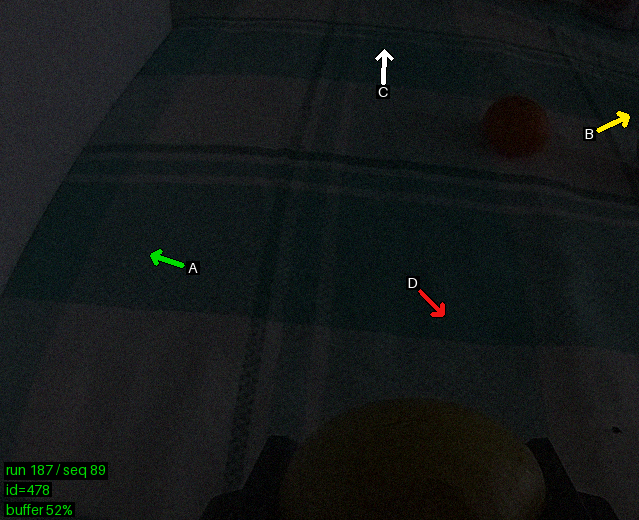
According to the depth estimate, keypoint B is 29 cm from the camera.
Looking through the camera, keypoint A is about 20 cm away.
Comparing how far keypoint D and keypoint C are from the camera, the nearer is keypoint D.
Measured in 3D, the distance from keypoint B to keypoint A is 30 cm.
